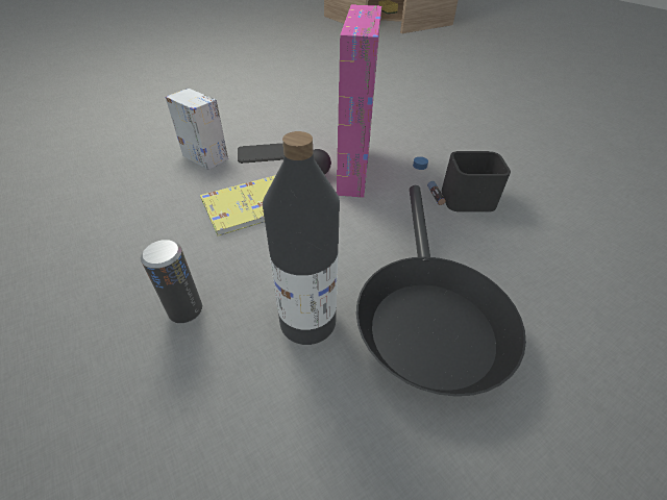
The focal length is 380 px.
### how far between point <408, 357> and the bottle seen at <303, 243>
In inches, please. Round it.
10

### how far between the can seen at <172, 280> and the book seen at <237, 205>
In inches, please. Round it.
11

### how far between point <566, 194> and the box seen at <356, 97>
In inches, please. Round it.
21

